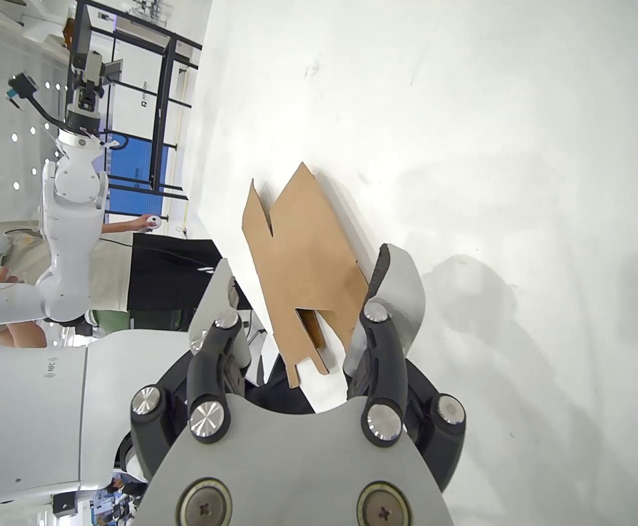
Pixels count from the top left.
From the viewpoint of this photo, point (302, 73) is 25.2 cm away.
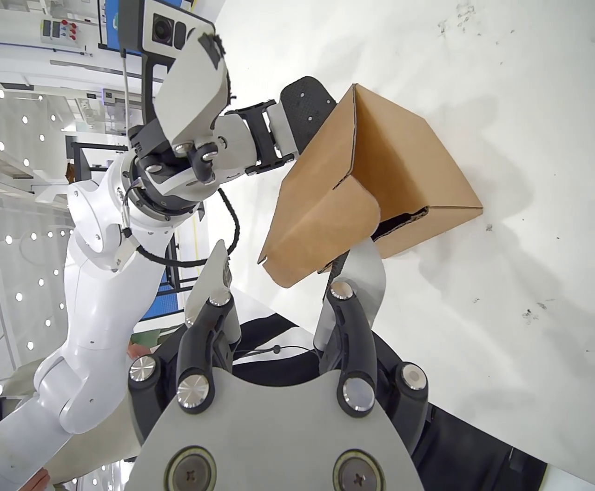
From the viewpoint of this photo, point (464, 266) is 14.8 cm away.
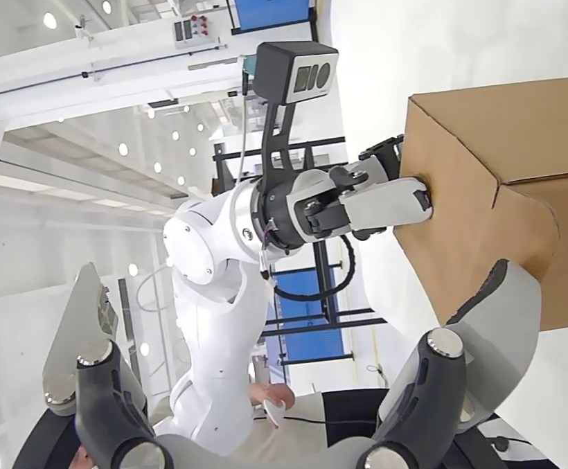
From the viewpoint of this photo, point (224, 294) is 32.9 cm away.
